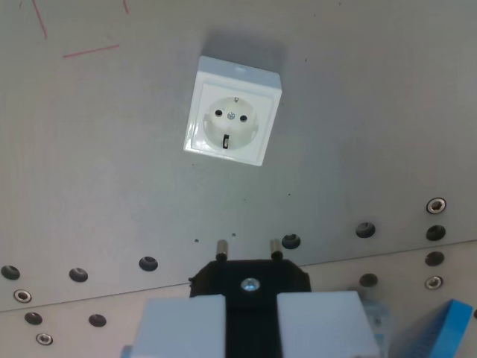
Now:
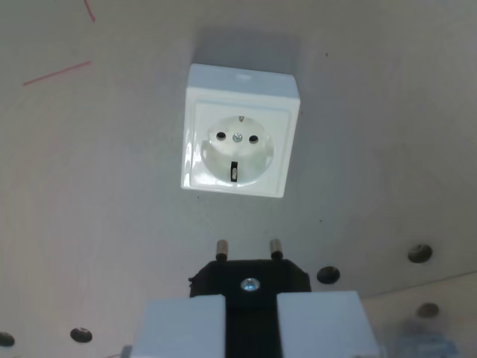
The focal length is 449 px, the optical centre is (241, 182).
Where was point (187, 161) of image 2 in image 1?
[190, 129]
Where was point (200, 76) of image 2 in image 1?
[208, 65]
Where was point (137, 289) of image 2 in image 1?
[132, 239]
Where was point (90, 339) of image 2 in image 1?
[86, 279]
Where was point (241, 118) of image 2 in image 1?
[236, 99]
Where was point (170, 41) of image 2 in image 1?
[186, 35]
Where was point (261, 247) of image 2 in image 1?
[238, 212]
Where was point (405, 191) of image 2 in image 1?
[357, 176]
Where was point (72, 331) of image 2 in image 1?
[71, 271]
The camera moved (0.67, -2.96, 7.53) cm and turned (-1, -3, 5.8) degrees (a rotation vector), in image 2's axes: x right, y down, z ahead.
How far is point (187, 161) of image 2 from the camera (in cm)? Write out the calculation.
In image 1: (190, 129)
Lens distortion: small
Without the rotation = (190, 129) rotated by (1, 3, -5.8) degrees = (208, 126)
Parallax in y = 126 - 161 = -35 px
Pixels from centre = 126 - 182 = -56 px
Depth = (focal length * move down - pixels from centre * move ahead) / parallax = (449 * (-2.96) - (-56) * 7.53) / (-35) = (-1329.04 - (-421.68)) / (-35) = -907.36 / (-35) = 25.9 cm
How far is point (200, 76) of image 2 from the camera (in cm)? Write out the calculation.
In image 1: (208, 65)
Lens distortion: small
Without the rotation = (208, 65) rotated by (1, 3, -5.8) degrees = (219, 60)
Parallax in x = 219 - 200 = 19 px
Pixels from centre = 219 - 241 = -22 px
Depth = (focal length * move right - pixels from centre * move ahead) / parallax = (449 * 0.67 - (-22) * 7.53) / 19 = (300.83 - (-165.66)) / 19 = 466.49 / 19 = 24.6 cm
